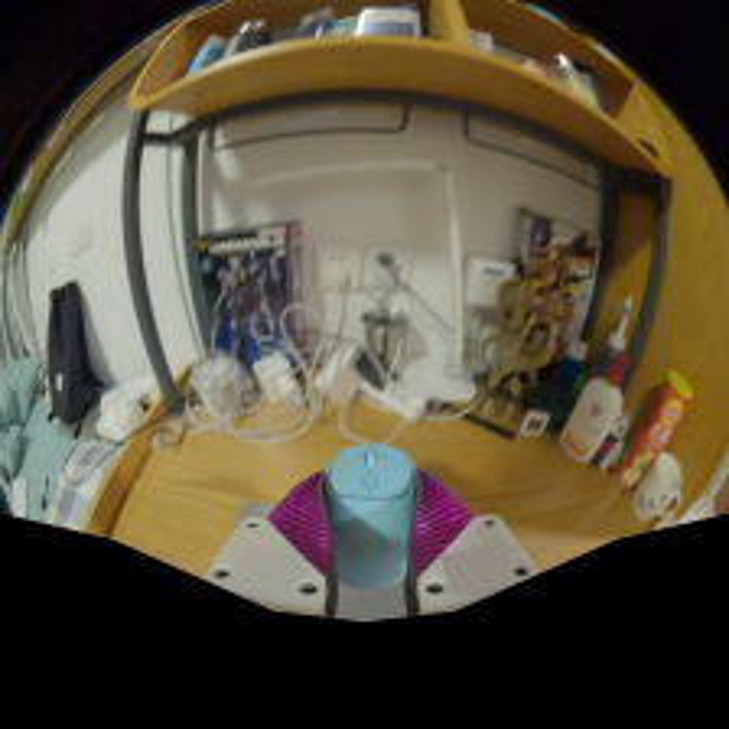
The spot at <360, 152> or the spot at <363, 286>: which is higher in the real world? It's the spot at <360, 152>.
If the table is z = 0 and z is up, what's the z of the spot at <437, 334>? Its height is 7.3 centimeters.
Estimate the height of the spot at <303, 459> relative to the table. It's 0.0 centimeters up.
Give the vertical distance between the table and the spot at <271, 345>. Its height is 7.8 centimeters.
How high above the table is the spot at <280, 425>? Its height is 0.0 centimeters.
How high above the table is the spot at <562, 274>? It's 25.5 centimeters up.
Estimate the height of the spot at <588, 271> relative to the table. It's 27.5 centimeters up.
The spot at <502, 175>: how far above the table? It's 42.6 centimeters up.
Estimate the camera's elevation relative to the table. The camera is at 33.4 centimeters.
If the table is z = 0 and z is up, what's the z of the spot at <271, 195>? It's 36.2 centimeters up.
